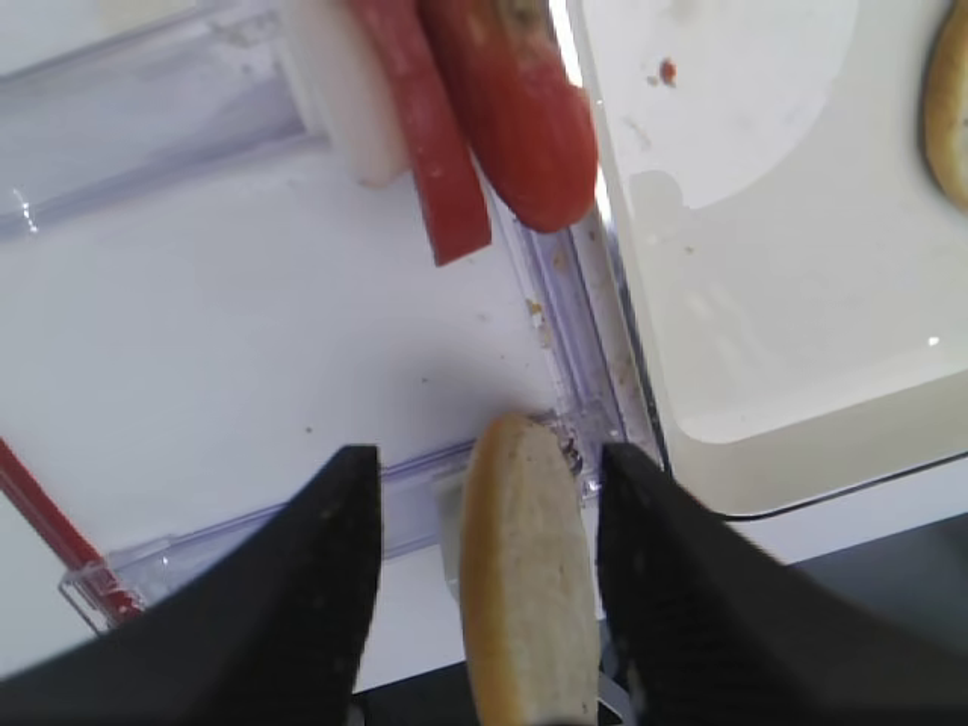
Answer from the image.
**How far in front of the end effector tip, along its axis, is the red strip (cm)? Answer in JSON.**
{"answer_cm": 8.7}

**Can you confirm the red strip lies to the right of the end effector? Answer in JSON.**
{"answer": false}

